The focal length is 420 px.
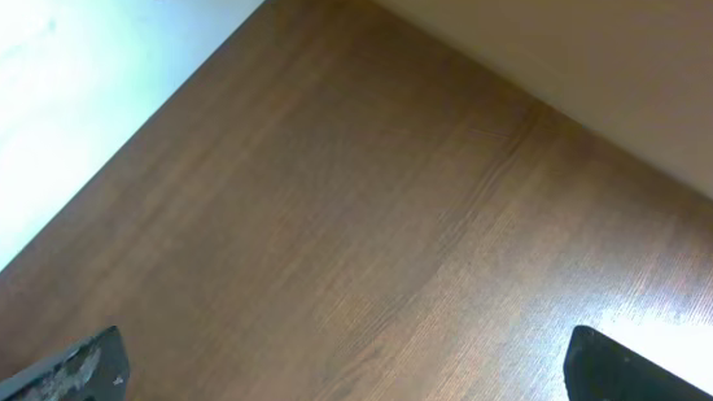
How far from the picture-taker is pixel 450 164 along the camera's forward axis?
530mm

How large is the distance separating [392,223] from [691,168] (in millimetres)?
349

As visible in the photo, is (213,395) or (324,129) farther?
(324,129)

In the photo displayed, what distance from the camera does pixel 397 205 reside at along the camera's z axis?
0.516 metres

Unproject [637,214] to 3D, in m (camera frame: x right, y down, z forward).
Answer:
(0.334, 0.017, 0.502)

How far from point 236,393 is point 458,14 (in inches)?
20.48

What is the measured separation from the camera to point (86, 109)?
0.475 m

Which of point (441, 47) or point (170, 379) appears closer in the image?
point (170, 379)

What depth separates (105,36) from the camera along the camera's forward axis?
0.441 m

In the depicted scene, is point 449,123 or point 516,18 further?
point 449,123

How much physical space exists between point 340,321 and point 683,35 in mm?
431

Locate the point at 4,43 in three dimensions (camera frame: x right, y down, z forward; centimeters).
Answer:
(-31.3, -13.9, 36.3)

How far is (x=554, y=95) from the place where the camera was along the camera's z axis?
1.740 ft

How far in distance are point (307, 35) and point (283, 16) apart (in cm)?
5.2

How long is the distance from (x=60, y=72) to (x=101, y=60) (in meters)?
0.046

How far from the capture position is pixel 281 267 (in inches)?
19.62

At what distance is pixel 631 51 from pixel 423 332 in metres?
0.360

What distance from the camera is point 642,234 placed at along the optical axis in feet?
1.626

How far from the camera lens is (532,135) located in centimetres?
53.7

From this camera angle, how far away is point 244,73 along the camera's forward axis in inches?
22.85

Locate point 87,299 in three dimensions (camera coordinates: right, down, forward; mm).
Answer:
(-321, 118, 495)
